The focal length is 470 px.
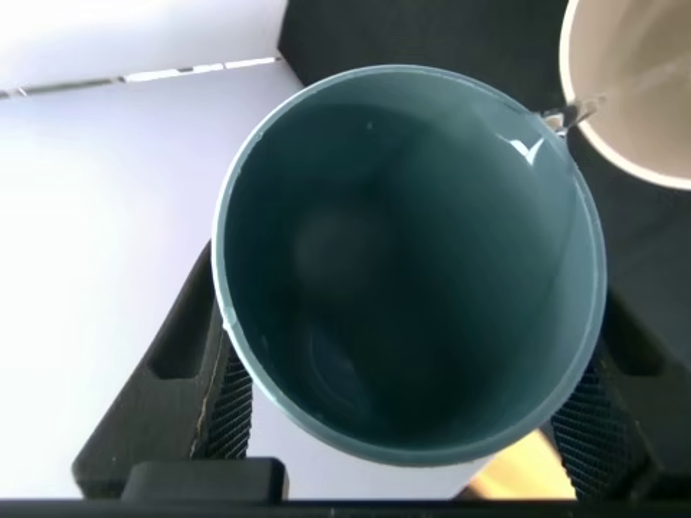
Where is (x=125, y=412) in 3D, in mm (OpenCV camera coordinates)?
(-35, 24, 74)

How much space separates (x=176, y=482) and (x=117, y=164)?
1.177 ft

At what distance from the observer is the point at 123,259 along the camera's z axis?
33.5 cm

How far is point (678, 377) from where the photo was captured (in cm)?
7.8

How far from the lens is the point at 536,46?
0.254m

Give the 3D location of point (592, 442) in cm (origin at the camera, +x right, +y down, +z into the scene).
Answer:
(4.4, 3.3, 8.3)

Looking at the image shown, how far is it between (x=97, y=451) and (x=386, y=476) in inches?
11.09

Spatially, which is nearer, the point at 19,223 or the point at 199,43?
the point at 19,223

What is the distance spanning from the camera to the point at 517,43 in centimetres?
26.1

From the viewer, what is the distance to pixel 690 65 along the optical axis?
0.188 m

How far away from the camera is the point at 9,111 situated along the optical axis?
36.2 cm

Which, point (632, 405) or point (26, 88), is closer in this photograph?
point (632, 405)

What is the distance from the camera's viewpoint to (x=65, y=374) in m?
0.293

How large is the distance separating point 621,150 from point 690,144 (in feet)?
0.126

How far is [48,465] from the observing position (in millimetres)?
270

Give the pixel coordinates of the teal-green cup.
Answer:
(406, 259)

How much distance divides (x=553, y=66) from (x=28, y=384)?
1.182 feet
